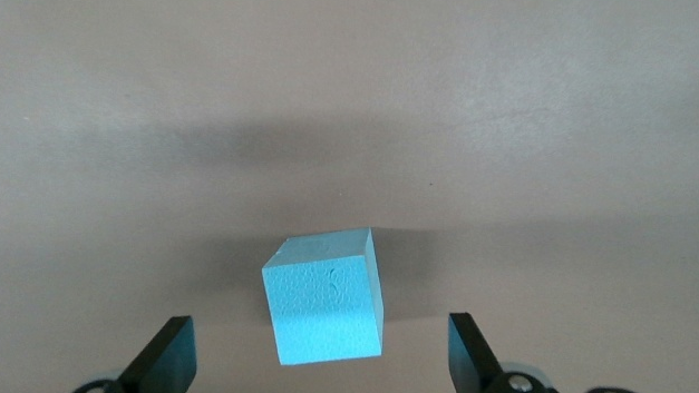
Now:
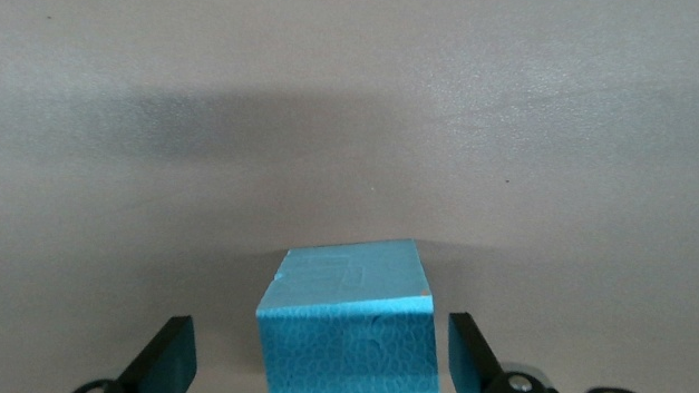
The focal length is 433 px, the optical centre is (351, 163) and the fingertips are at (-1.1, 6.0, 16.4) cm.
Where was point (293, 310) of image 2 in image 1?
[283, 267]
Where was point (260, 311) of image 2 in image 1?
[264, 269]
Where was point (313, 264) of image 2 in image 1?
[301, 244]
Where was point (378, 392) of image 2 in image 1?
[336, 315]
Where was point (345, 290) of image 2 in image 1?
[316, 256]
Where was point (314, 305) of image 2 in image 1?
[296, 264]
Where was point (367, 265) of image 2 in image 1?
[334, 243]
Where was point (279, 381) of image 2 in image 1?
[277, 311]
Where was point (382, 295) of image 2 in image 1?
[336, 256]
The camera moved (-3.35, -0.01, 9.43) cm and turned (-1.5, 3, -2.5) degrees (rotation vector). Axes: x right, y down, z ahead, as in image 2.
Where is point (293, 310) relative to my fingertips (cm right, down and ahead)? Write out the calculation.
Same point in image 1: (283, 267)
Lens distortion: small
With the camera's turn undone = (283, 267) rotated by (1.5, -3, 2.5) degrees = (256, 252)
Parallax in y = 252 - 310 = -58 px
Pixels from centre = 252 - 163 = 89 px
Depth = (focal length · move down - pixels from centre · move ahead) / parallax = (433 · (-0.01) - 89 · 9.43) / (-58) = (-4.33 - 839.27) / (-58) = -843.6 / (-58) = 14.5 cm
Right of the camera = (x - centre x) · depth / focal length = (293 - 351) · 14.5 / 433 = -1.9 cm
Down from the camera = (y - centre y) · depth / focal length = (310 - 163) · 14.5 / 433 = 4.9 cm
Offset = (right, down, depth) - fingertips = (-1.9, 4.9, 14.5) - (-1.1, 6.0, 16.4) = (-0.8, -1.1, -1.9) cm
Between the fingers? maybe
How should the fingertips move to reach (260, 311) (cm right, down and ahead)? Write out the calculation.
Same point in image 1: (264, 269)
Lens distortion: small
With the camera's turn undone = (264, 269) rotated by (1.5, -3, 2.5) degrees = (236, 254)
Parallax in y = 254 - 311 = -57 px
Pixels from centre = 254 - 163 = 91 px
Depth = (focal length · move down - pixels from centre · move ahead) / parallax = (433 · (-0.01) - 91 · 9.43) / (-57) = (-4.33 - 858.13) / (-57) = -862.46 / (-57) = 15.1 cm
Right of the camera = (x - centre x) · depth / focal length = (260 - 351) · 15.1 / 433 = -3.2 cm
Down from the camera = (y - centre y) · depth / focal length = (311 - 163) · 15.1 / 433 = 5.2 cm
Offset = (right, down, depth) - fingertips = (-3.2, 5.2, 15.1) - (-1.1, 6.0, 16.4) = (-2.1, -0.8, -1.3) cm
Between the fingers? maybe
